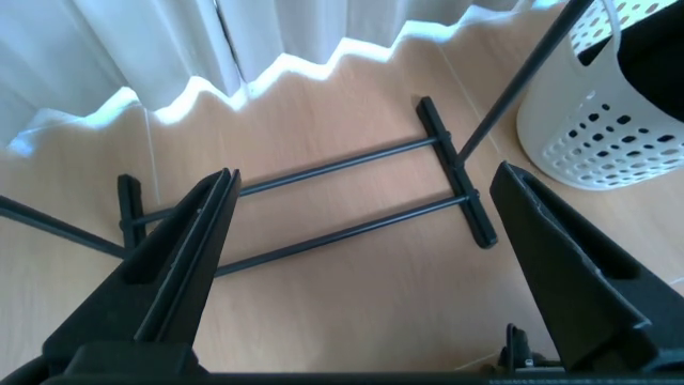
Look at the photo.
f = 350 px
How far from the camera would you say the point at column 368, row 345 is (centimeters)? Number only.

72.0

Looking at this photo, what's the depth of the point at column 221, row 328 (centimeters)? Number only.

72.4

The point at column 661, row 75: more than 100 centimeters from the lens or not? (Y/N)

N

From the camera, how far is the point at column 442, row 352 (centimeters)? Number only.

71.8

